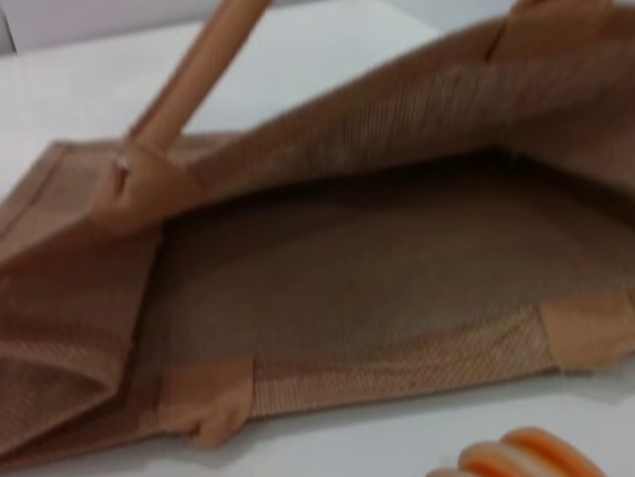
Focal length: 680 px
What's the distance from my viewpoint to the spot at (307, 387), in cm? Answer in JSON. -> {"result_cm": 25.2}
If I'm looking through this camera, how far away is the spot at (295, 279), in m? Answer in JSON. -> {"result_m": 0.308}
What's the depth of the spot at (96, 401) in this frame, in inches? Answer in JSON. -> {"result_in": 9.6}
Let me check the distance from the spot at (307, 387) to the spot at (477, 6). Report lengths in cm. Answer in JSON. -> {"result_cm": 48.0}
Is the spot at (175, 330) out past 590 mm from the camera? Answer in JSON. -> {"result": false}
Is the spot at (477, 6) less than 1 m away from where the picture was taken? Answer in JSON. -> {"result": true}
